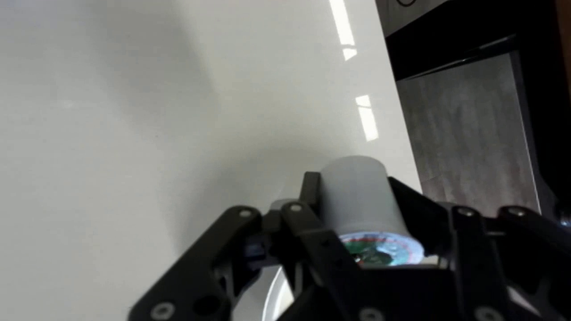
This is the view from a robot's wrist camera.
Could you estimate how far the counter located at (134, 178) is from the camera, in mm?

224 millimetres.

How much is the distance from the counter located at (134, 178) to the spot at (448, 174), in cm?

132.8 centimetres.

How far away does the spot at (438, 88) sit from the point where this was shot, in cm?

128.1 centimetres.

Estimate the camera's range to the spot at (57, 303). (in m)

0.215 metres.

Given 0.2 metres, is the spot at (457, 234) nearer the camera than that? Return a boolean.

True

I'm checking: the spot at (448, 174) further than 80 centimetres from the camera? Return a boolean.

True

